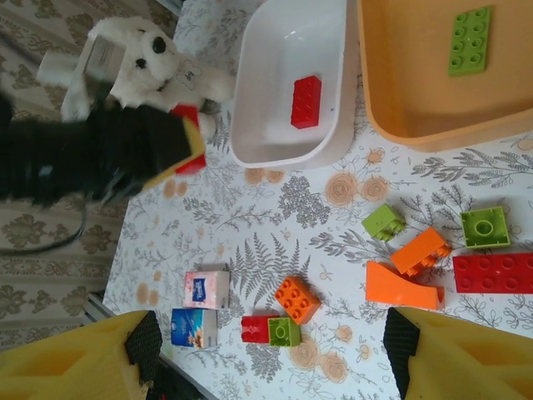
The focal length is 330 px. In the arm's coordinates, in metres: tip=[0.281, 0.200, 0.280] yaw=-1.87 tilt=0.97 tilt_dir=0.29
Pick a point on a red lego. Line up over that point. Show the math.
Red lego: pixel (505, 274)
Spot straight below the gripper: (458, 309)
Error right in the image ≈ 0.043 m
Error up in the image ≈ 0.027 m
Image right, in the arm's axes = (cos(yaw), sin(yaw)) = (cos(-1.87), sin(-1.87)) = (-0.295, -0.956)
Image up, in the arm's axes = (-sin(yaw), cos(yaw)) = (0.956, -0.295)
Move = error right × image right + error up × image up = 0.043 × (-0.295, -0.956) + 0.027 × (0.956, -0.295) = (0.013, -0.049) m
Target = tip + move = (0.281, 0.200) + (0.013, -0.049) = (0.294, 0.151) m
Distance to move = √(0.013² + (-0.049)²) = 0.051 m
Lined up before the move (within 0.02 m)? 0.051 ≥ 0.02, so no
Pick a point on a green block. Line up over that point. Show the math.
Green block: pixel (472, 24)
Spot straight below the gripper: (458, 309)
Error right in the image ≈ 0.065 m
Error up in the image ≈ 0.268 m
Image right, in the arm's axes = (cos(yaw), sin(yaw)) = (cos(-1.87), sin(-1.87)) = (-0.295, -0.956)
Image up, in the arm's axes = (-sin(yaw), cos(yaw)) = (0.956, -0.295)
Move = error right × image right + error up × image up = 0.065 × (-0.295, -0.956) + 0.268 × (0.956, -0.295) = (0.237, -0.141) m
Target = tip + move = (0.281, 0.200) + (0.237, -0.141) = (0.518, 0.059) m
Distance to move = √(0.237² + (-0.141)²) = 0.276 m
Lined up before the move (within 0.02 m)? 0.276 ≥ 0.02, so no
